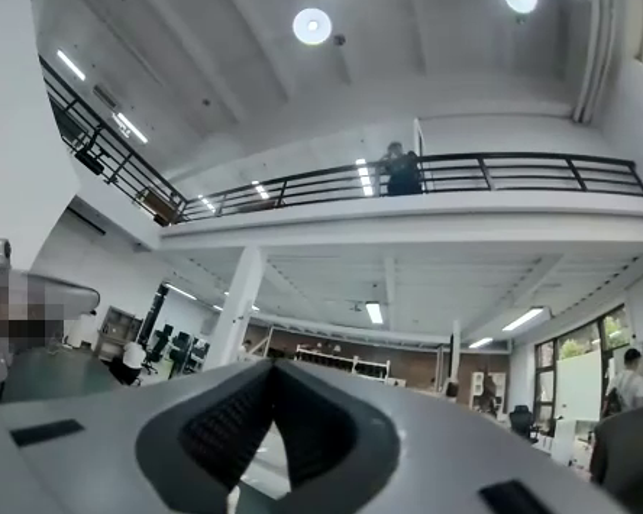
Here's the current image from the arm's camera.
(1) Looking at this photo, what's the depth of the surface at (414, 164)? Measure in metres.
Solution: 2.568 metres.
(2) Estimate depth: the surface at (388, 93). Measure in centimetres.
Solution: 346.4 centimetres.
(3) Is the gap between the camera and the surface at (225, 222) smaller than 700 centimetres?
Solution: Yep.
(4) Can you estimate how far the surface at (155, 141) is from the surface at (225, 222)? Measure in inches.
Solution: 219.2 inches.
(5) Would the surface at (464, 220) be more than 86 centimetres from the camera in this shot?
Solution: Yep.
